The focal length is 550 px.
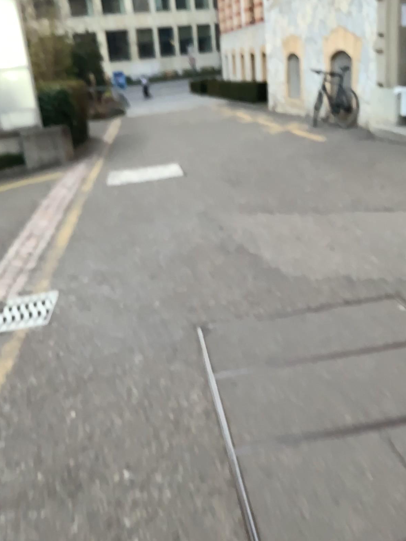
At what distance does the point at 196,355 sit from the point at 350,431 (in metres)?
0.93

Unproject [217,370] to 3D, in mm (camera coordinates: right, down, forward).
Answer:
(66, 475, 2633)

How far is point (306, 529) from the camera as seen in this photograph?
1.70 meters

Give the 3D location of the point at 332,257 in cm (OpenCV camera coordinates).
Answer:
(90, -9, 386)

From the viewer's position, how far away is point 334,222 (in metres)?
4.60

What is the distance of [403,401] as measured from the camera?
2.24m

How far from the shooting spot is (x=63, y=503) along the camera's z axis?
1.92 m

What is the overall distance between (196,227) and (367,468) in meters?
3.24

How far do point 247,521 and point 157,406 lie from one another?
768 millimetres

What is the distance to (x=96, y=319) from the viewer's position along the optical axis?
132 inches

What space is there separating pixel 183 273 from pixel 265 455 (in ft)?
6.62

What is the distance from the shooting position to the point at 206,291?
3.56 m

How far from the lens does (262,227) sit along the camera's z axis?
4.68m

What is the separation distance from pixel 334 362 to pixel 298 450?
64 centimetres

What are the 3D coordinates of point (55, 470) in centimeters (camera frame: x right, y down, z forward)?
(-56, 75, 209)

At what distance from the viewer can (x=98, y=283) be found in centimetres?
392

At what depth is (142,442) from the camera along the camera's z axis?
2.19 m

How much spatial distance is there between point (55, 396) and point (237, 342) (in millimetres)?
937
